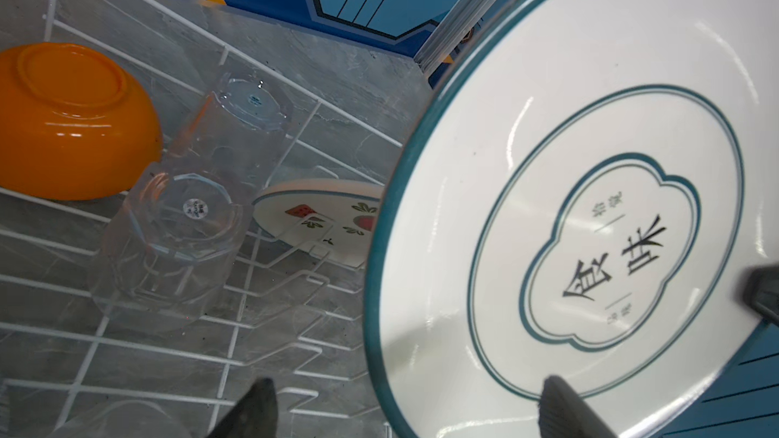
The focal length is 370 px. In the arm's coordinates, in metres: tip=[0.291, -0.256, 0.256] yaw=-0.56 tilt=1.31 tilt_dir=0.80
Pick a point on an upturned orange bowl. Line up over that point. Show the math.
Upturned orange bowl: pixel (52, 121)
Where the gripper would land: (392, 408)
Gap right in the picture ≈ -0.151 m
Gap up in the picture ≈ 0.160 m
Picture right, in the arm's axes = (cos(yaw), sin(yaw)) = (cos(-0.56), sin(-0.56)) = (0.847, -0.531)
Picture up, in the arm's axes = (-sin(yaw), cos(yaw)) = (0.531, 0.847)
Move = gap right × picture right + gap up × picture up = -0.151 × (0.847, -0.531) + 0.160 × (0.531, 0.847) = (-0.043, 0.216) m
Goal = tip + move = (0.291, -0.256) + (-0.043, 0.216) = (0.248, -0.040) m
Length of the move = √((-0.043)² + 0.216²) = 0.220 m
Lined up before moving (within 0.02 m)? 0.220 ≥ 0.02, so no
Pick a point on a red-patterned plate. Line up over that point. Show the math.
Red-patterned plate: pixel (321, 219)
Where the gripper would land: (392, 408)
Gap right in the picture ≈ 0.027 m (measured in the arm's xy plane; from this camera angle, the point appears left of the landing spot)
Gap up in the picture ≈ 0.169 m
Picture right, in the arm's axes = (cos(yaw), sin(yaw)) = (cos(-0.56), sin(-0.56)) = (0.847, -0.531)
Picture up, in the arm's axes = (-sin(yaw), cos(yaw)) = (0.531, 0.847)
Move = gap right × picture right + gap up × picture up = 0.027 × (0.847, -0.531) + 0.169 × (0.531, 0.847) = (0.113, 0.129) m
Goal = tip + move = (0.291, -0.256) + (0.113, 0.129) = (0.404, -0.127) m
Length of the move = √(0.113² + 0.129²) = 0.171 m
Lined up before moving (within 0.02 m)? 0.171 ≥ 0.02, so no
